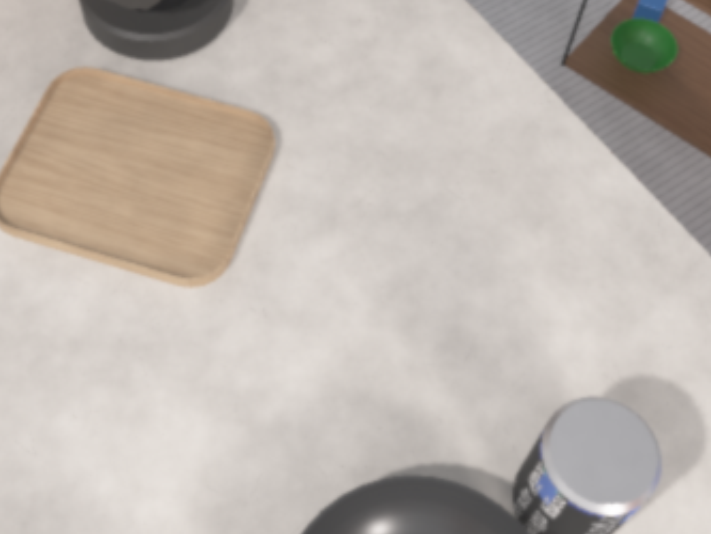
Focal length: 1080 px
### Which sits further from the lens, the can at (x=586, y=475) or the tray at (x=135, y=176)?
The tray.

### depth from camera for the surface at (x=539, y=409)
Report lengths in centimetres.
80.4 cm.

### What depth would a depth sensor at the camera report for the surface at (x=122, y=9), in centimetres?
91.2 cm.

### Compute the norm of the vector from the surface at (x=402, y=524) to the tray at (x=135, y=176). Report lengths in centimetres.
34.8 cm.

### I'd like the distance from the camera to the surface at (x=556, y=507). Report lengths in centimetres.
68.8 cm.

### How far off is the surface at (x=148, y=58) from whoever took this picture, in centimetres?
92.4 cm.

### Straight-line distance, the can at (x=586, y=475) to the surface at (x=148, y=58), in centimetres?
51.0 cm.

